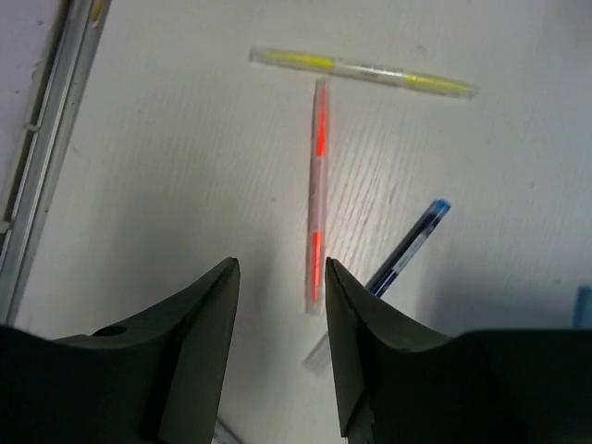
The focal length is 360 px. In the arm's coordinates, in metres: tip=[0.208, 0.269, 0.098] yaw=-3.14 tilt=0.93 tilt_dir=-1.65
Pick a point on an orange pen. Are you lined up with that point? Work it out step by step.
Orange pen: at (317, 198)
Going straight down, the gripper lands at: (272, 257)
Error right in the picture ≈ 0.029 m
Error up in the picture ≈ 0.039 m
Picture right, in the arm's axes = (cos(yaw), sin(yaw)) = (cos(-3.14), sin(-3.14)) = (-1.000, -0.002)
Picture up, in the arm's axes = (-sin(yaw), cos(yaw)) = (0.002, -1.000)
Move = error right × picture right + error up × picture up = 0.029 × (-1.000, -0.002) + 0.039 × (0.002, -1.000) = (-0.029, -0.039) m
Target = tip + move = (0.208, 0.269) + (-0.029, -0.039) = (0.179, 0.230) m
Length of the move = √((-0.029)² + (-0.039)²) = 0.049 m
Lined up (within 0.02 m)? 0.049 ≥ 0.02, so no
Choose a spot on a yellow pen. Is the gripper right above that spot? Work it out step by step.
Yellow pen: at (289, 59)
Going straight down, the gripper lands at: (272, 257)
Error right in the picture ≈ 0.009 m
Error up in the picture ≈ 0.129 m
Picture right, in the arm's axes = (cos(yaw), sin(yaw)) = (cos(-3.14), sin(-3.14)) = (-1.000, -0.002)
Picture up, in the arm's axes = (-sin(yaw), cos(yaw)) = (0.002, -1.000)
Move = error right × picture right + error up × picture up = 0.009 × (-1.000, -0.002) + 0.129 × (0.002, -1.000) = (-0.009, -0.129) m
Target = tip + move = (0.208, 0.269) + (-0.009, -0.129) = (0.199, 0.140) m
Length of the move = √((-0.009)² + (-0.129)²) = 0.129 m
Lined up (within 0.02 m)? 0.129 ≥ 0.02, so no
